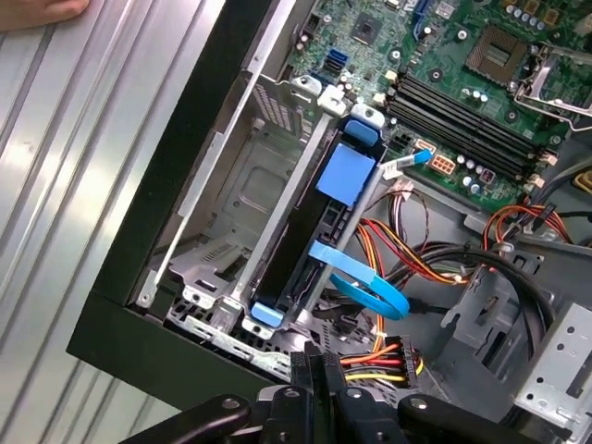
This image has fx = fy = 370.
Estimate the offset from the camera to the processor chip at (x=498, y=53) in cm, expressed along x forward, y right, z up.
[31.1, 17.3, 14.9]
